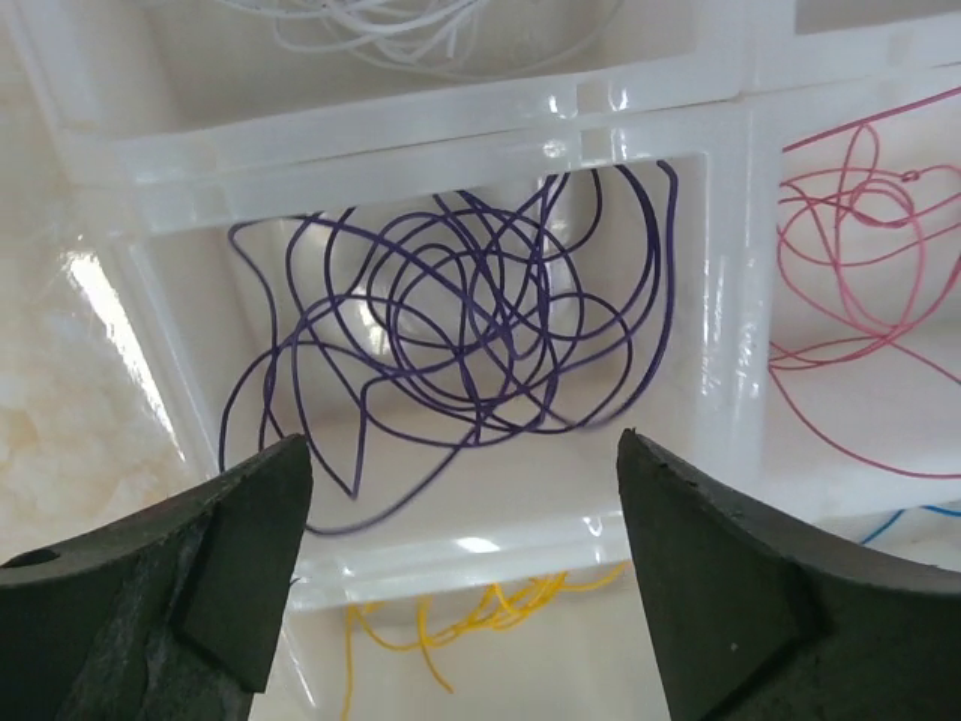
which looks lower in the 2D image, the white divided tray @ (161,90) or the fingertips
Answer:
the fingertips
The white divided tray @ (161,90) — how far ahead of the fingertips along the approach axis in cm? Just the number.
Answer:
10.7
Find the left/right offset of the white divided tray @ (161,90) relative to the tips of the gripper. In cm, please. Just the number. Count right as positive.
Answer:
-9.8
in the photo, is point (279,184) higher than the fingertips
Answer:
yes
